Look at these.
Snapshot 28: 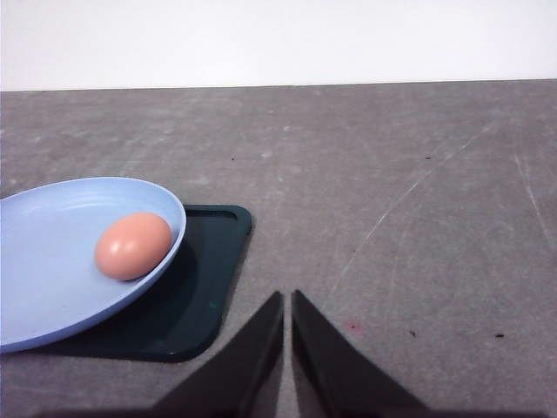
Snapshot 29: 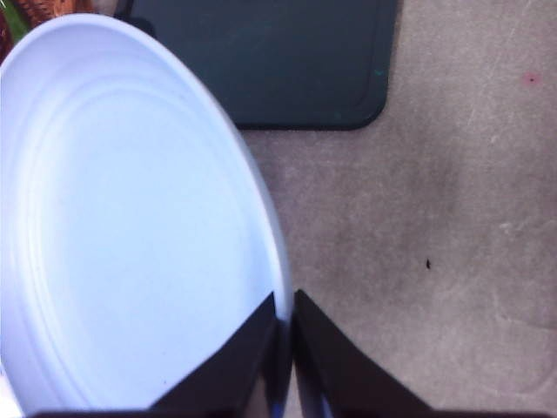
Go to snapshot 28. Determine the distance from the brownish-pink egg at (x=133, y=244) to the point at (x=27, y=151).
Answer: 0.354 metres
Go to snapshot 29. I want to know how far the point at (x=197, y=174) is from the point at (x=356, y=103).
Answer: 0.170 metres
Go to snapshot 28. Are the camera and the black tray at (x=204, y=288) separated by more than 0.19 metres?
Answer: yep
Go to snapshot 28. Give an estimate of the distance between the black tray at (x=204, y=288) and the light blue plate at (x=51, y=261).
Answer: 0.132 metres
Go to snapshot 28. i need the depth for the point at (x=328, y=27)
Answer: 0.644 metres
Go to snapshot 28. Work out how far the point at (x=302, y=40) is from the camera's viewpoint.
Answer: 0.659 metres
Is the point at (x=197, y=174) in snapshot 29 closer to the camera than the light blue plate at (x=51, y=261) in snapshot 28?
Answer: yep
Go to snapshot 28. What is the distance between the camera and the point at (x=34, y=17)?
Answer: 0.677 metres
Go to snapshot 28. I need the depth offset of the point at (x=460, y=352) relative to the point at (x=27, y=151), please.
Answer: -0.282 metres
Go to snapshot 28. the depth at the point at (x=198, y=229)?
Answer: 0.350 metres
